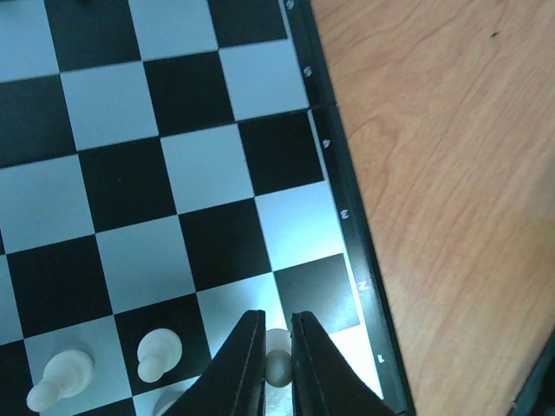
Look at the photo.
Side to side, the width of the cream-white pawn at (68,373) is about 1.5 cm.
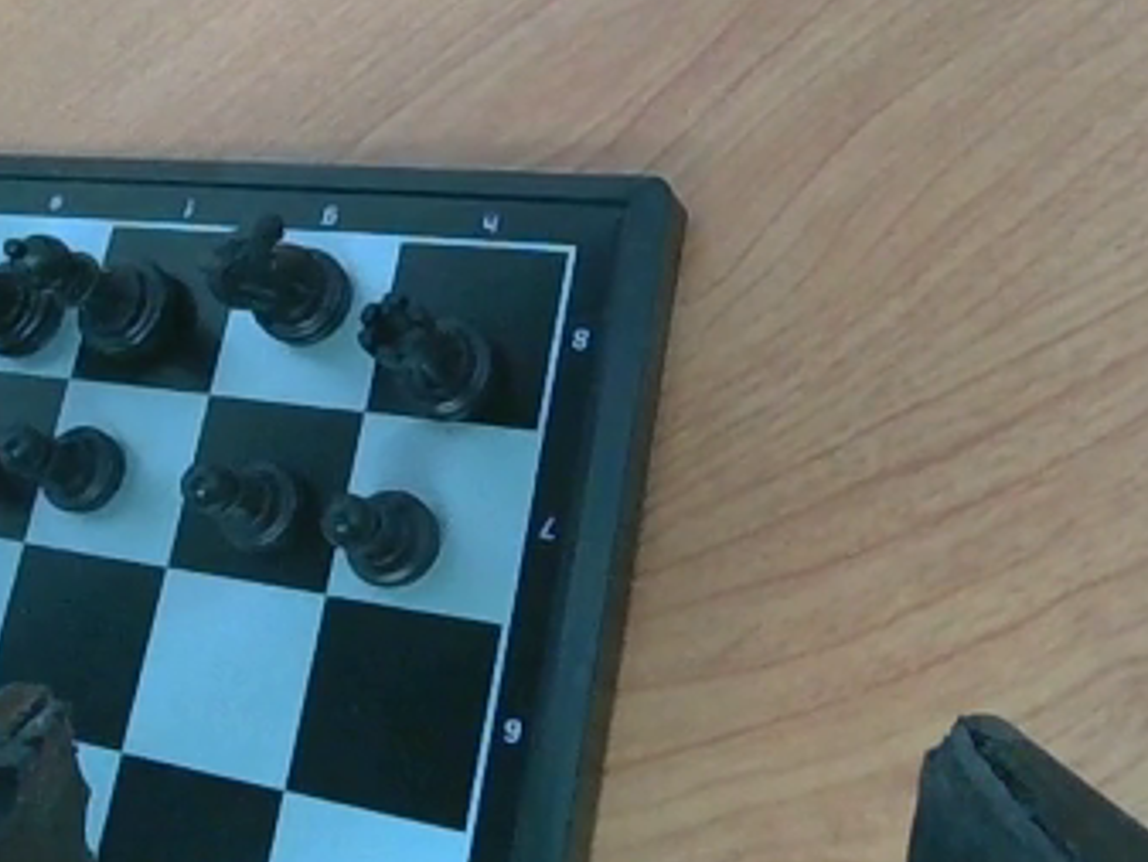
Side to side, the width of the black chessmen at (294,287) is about 1.5 cm.
